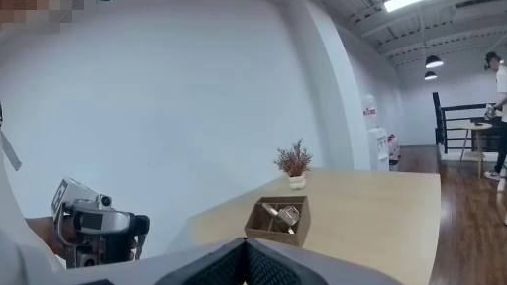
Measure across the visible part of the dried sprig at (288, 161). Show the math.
Actual size: about 18.2 cm
Endpoints: (279, 168), (307, 151)
Size in pixels = sqrt((307 - 279)^2 + (168 - 151)^2) = 33 px
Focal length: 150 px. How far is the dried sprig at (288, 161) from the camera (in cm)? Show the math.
Depth = focal length * actual size / size in pixels = 150 * 18.2 / 33 = 82.7 cm
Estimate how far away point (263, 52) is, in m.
1.074
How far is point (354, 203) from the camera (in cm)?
52.3
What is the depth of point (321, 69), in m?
1.238
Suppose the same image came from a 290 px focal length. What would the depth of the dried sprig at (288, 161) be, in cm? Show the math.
Depth = focal length * actual size / size in pixels = 290 * 18.2 / 33 = 159.9 cm
